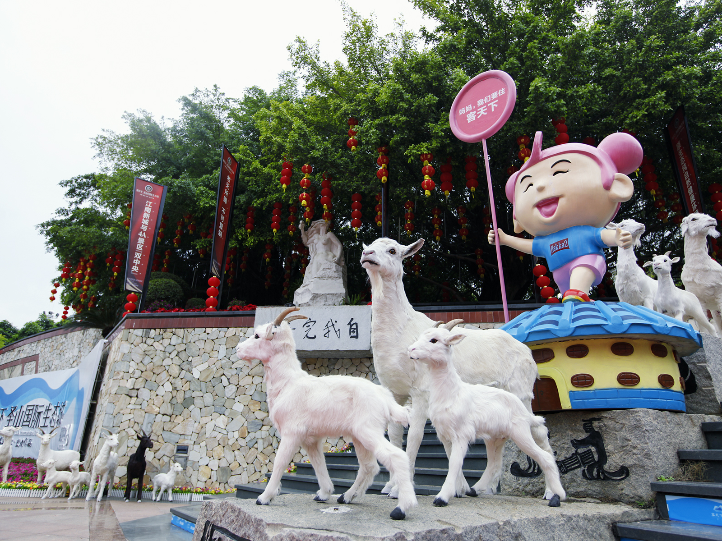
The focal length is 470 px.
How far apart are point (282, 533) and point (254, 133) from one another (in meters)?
14.1

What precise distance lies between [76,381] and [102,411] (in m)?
1.82

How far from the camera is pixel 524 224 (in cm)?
461

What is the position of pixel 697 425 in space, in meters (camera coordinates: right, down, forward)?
(2.50, 1.15, 3.45)

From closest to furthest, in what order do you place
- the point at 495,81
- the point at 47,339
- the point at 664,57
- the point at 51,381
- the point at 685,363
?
the point at 685,363 < the point at 495,81 < the point at 664,57 < the point at 51,381 < the point at 47,339

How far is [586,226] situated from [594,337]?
4.28 feet

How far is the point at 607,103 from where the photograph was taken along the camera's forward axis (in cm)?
998

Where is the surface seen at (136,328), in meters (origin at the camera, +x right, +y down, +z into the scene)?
(-4.48, 1.16, 9.42)

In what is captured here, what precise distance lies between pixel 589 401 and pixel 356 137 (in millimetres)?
7873

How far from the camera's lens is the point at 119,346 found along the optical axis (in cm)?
933

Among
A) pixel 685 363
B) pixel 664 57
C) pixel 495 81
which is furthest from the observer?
pixel 664 57

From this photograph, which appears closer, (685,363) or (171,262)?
(685,363)

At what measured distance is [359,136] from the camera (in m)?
9.97

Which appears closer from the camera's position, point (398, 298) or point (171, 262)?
point (398, 298)

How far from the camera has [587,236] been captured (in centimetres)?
421

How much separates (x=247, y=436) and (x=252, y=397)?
2.23 ft

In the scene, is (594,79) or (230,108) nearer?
(594,79)

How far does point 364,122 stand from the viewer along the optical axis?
976cm

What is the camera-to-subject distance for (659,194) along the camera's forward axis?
10681mm

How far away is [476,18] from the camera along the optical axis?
10.9m

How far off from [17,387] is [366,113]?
36.9 feet

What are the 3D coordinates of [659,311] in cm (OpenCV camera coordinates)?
(319, 44, 498)

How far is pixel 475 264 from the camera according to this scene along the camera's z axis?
14.1m
